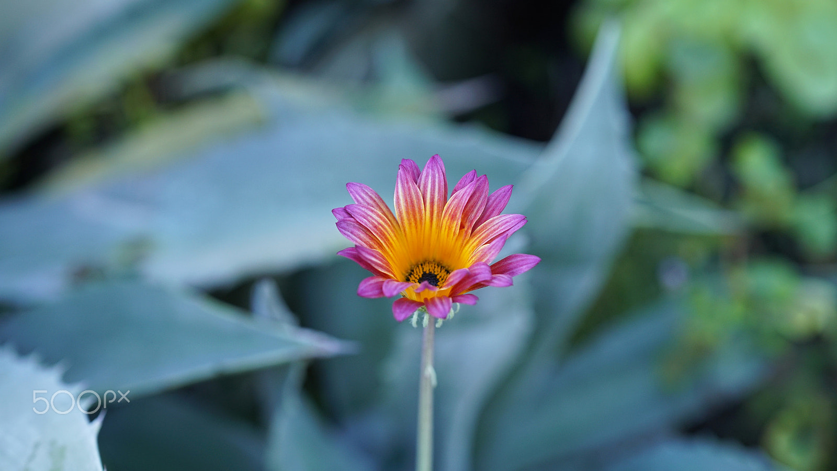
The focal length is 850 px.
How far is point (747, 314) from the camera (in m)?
0.578
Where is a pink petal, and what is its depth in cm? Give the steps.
Pixel: (433, 190)
Endpoints: (433, 234), (434, 155)
Apparent size = √((434 - 433)² + (234 - 155)²) = 79 px
Physical size ≈ 2.5 cm
Depth = focal length × physical size / apparent size = 850 × 2.5 / 79 = 26.9 cm
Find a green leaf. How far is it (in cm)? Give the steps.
Pixel: (581, 193)
Endpoints: (553, 342), (613, 23)
Apparent size = √((613 - 553)² + (342 - 23)²) = 325 px
Physical size ≈ 19.6 cm
Depth = focal length × physical size / apparent size = 850 × 19.6 / 325 = 51.3 cm
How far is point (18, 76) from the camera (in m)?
0.687
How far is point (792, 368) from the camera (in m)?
0.637
